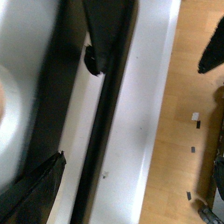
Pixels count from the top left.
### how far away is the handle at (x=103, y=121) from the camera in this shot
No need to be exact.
~0.08 m

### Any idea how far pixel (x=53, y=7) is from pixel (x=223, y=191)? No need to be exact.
~0.12 m

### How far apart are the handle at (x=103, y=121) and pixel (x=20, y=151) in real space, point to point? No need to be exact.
~0.04 m

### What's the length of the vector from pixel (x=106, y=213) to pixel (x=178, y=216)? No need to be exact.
~0.83 m

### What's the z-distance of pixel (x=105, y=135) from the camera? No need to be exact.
~0.09 m

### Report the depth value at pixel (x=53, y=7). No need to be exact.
~0.09 m

